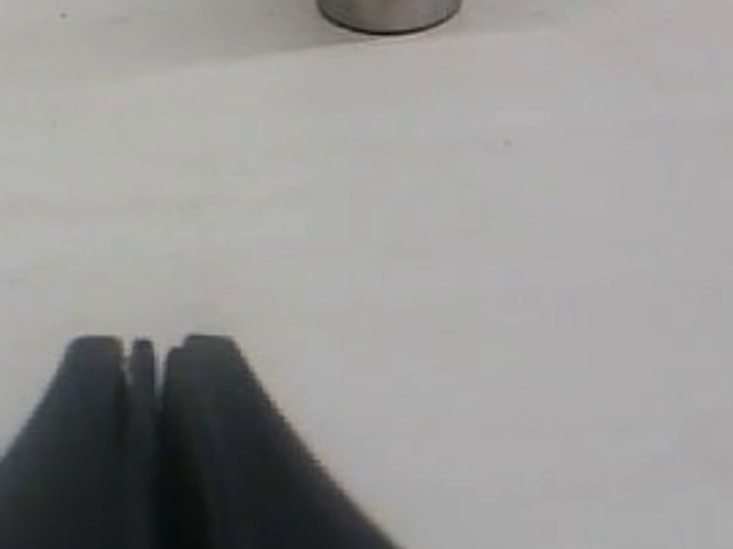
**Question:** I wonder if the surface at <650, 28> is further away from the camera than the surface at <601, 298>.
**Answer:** Yes.

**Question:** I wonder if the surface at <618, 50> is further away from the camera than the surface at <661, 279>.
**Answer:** Yes.

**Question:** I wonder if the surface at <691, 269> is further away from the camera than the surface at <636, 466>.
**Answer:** Yes.

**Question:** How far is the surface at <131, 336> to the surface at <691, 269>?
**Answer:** Around 7.0 inches.

